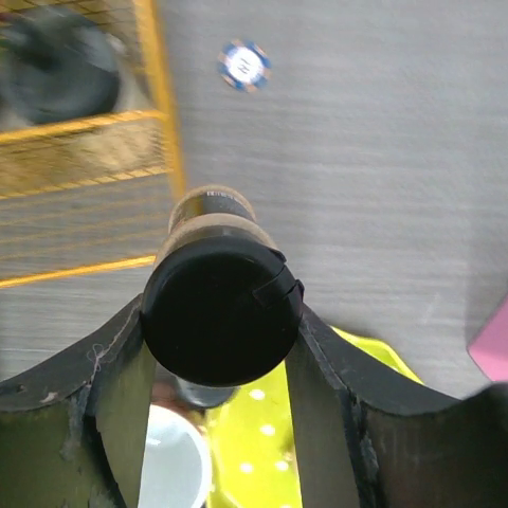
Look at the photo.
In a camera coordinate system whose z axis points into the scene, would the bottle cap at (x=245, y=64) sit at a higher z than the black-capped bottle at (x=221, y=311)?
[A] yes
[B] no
A
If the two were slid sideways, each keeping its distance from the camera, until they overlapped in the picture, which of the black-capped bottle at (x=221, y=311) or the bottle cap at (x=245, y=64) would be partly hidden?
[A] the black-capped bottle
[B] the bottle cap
B
